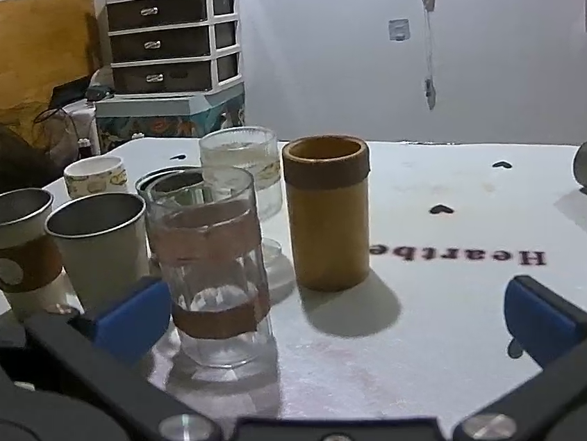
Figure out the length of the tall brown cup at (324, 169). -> 13.4 cm end to end.
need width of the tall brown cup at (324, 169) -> 6.6 cm wide.
